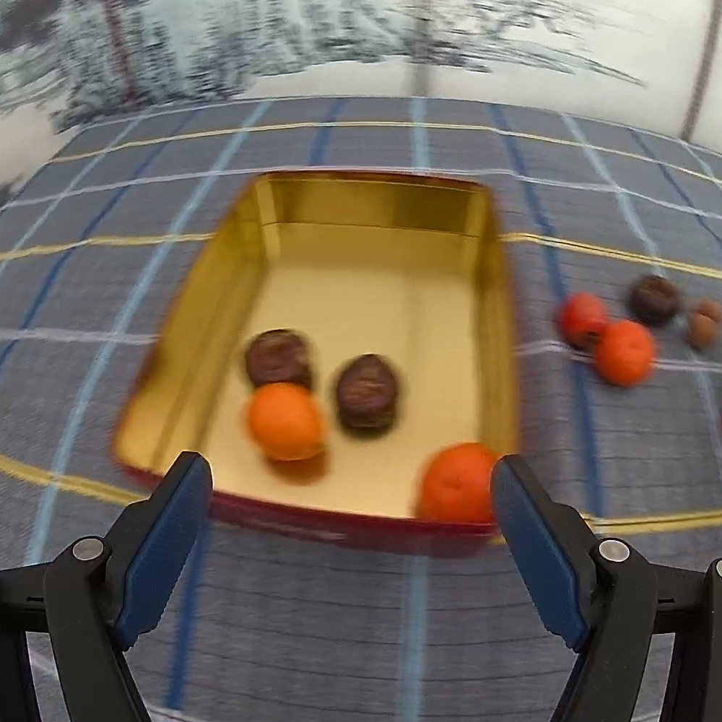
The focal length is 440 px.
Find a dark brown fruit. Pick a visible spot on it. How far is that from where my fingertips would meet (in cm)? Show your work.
Where the fingertips would meet: at (348, 454), depth ≈ 13.1 cm
Dark brown fruit: at (276, 354), depth ≈ 23.3 cm
Forward = object depth - fingertip depth = 23.3 - 13.1 = 10.2 cm
Right of the fingertips ≈ -3.8 cm
Down from the fingertips ≈ -2.7 cm
Distance = sqrt(forward^2 + right^2 + down^2) = sqrt(10.2^2 + (-3.8)^2 + (-2.7)^2) = 11.2 cm
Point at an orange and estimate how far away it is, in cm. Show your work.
Pixel: (284, 422)
Opposite edges: (245, 422), (323, 422)
Size in pixels = 323 - 245 = 78 px
Physical size ≈ 3.7 cm
Distance from the camera = focal length * physical size / size in pixels = 440 * 3.7 / 78 = 20.9 cm
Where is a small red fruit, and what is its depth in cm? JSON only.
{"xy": [582, 321], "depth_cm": 24.0}
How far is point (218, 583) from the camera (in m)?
0.180
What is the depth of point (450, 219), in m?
0.316
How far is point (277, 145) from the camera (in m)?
0.449
